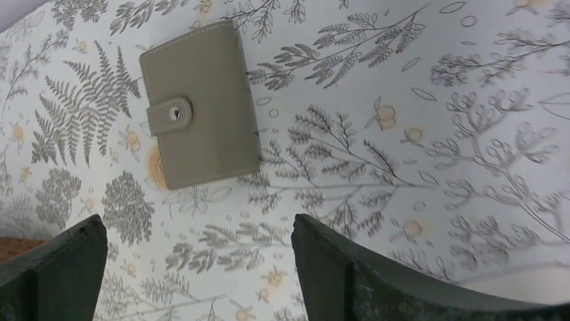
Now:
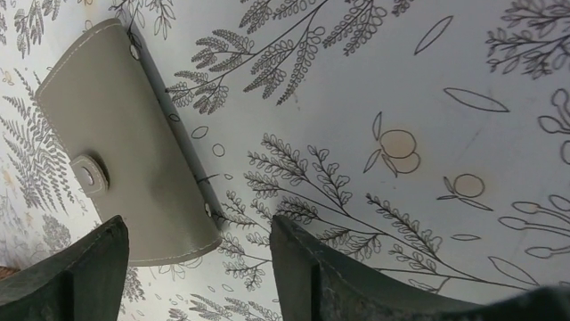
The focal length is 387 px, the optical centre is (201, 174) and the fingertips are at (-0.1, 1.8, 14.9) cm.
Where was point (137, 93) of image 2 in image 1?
[234, 68]
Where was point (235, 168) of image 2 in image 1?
[282, 124]
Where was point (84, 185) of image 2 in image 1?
[162, 122]
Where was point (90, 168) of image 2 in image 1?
[182, 107]
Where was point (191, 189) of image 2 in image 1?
[249, 135]
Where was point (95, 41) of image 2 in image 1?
[214, 31]
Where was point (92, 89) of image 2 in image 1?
[204, 57]
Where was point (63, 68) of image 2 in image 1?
[180, 42]
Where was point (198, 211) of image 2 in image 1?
[253, 147]
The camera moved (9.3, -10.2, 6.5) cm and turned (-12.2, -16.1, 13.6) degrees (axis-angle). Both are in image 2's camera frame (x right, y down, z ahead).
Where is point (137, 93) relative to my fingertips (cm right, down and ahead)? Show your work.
Same point in image 1: (234, 68)
Lens distortion: small
Corrected for the turn = (234, 68) rotated by (12.2, 16.1, -13.6) degrees = (315, -57)
Shift in x = 315 - 137 = 178 px
Pixels from centre = 315 - 201 = 114 px
Depth = (focal length × move right - pixels from centre × move ahead) / shift = (387 × 9.3 - 114 × 6.5) / 178 = (3599.1 - 741) / 178 = 2858.1 / 178 = 16.1 cm
Right of the camera = (x - centre x) × depth / focal length = (137 - 201) × 16.1 / 387 = -2.7 cm
Down from the camera = (y - centre y) × depth / focal length = (93 - 174) × 16.1 / 387 = -3.4 cm
From the fingertips = (right, down, depth) - fingertips = (-2.7, -3.4, 16.1) - (-0.1, 1.8, 14.9) = (-2.6, -5.2, 1.2) cm
Would the fingertips close on that exact spot? no
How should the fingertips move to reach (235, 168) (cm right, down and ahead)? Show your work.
Same point in image 1: (282, 124)
Lens distortion: small
Corrected for the turn = (282, 124) rotated by (12.2, 16.1, -13.6) degrees = (387, -9)
Shift in y = -9 - 168 = -177 px
Pixels from centre = -9 - 174 = -183 px
Depth = (focal length × move down - pixels from centre × move ahead) / shift = (387 × (-10.2) - (-183) × 6.5) / (-177) = (-3947.4 - (-1189.5)) / (-177) = -2757.9 / (-177) = 15.6 cm
Right of the camera = (x - centre x) × depth / focal length = (235 - 201) × 15.6 / 387 = 1.4 cm
Down from the camera = (y - centre y) × depth / focal length = (168 - 174) × 15.6 / 387 = -0.2 cm
From the fingertips = (right, down, depth) - fingertips = (1.4, -0.2, 15.6) - (-0.1, 1.8, 14.9) = (1.5, -2.0, 0.7) cm
Would the fingertips close on that exact spot? no
